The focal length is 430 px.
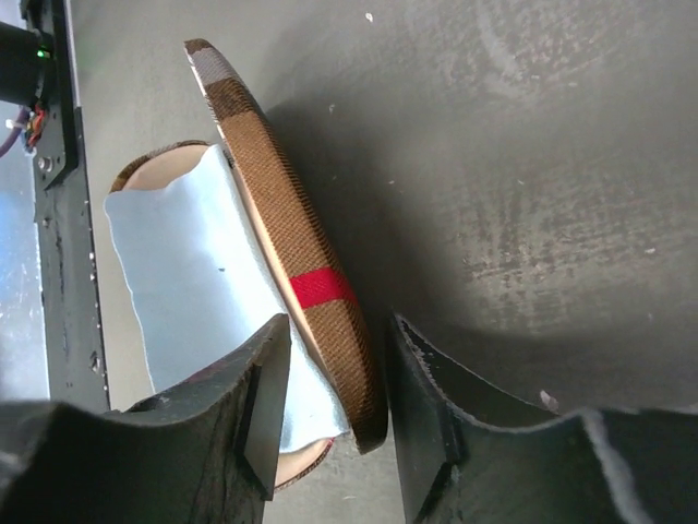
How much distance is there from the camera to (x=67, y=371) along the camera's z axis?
0.370m

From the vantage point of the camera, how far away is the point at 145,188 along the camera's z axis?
0.667 ft

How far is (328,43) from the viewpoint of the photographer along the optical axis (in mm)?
172

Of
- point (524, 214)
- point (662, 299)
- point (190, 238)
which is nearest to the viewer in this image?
point (662, 299)

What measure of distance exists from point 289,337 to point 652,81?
11.9cm

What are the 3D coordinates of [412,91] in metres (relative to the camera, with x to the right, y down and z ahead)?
(0.022, -0.060, 0.147)

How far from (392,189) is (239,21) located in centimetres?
13.1

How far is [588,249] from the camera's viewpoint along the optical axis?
112mm

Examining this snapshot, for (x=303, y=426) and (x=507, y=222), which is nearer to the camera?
(x=507, y=222)

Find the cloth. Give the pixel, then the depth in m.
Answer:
(185,262), 0.193 m

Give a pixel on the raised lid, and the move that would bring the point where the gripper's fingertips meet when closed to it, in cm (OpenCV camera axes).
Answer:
(317, 295), offset (-0.4, -1.2, -3.7)

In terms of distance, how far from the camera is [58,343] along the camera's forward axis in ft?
1.253

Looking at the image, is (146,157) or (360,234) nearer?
(360,234)

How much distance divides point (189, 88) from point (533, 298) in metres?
0.217

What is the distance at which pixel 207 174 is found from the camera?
0.199 meters

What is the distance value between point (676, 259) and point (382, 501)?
0.124 meters

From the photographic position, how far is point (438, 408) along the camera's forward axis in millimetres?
75

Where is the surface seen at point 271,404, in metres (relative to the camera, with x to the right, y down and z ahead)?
(-0.019, 0.034, 0.106)

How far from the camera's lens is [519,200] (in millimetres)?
124
